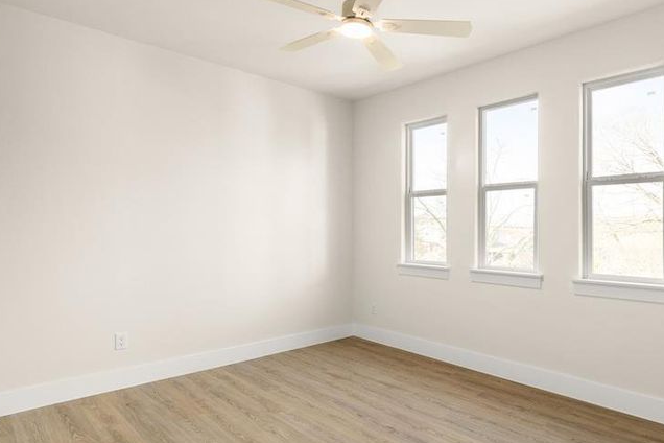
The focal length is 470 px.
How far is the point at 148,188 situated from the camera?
4095 mm

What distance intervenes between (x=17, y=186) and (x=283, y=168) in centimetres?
221

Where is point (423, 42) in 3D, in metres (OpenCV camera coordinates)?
(0.74, -1.43, 3.73)

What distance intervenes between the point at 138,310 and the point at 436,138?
3131mm

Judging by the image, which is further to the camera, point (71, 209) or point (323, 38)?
point (71, 209)

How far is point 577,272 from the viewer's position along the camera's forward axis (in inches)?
133

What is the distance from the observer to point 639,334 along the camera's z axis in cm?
299

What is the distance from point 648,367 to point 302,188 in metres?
3.52

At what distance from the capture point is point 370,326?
5.27m

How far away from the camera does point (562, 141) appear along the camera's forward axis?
11.4 ft

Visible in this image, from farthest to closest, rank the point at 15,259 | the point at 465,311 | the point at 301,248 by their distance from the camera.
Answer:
the point at 301,248, the point at 465,311, the point at 15,259

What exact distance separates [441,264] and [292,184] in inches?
68.8

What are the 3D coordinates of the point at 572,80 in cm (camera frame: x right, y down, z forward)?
(183, -107, 341)

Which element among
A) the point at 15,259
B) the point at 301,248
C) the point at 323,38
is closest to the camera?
the point at 323,38

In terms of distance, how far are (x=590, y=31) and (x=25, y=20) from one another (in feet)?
13.1

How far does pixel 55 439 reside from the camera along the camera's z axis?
3.04 m

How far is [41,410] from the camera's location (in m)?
3.51

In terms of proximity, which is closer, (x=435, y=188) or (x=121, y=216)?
(x=121, y=216)

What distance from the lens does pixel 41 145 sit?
11.9ft

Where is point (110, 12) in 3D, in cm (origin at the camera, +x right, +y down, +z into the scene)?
(-151, -145, 350)

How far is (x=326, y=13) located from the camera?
8.41ft

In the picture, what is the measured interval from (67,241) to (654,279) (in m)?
4.18
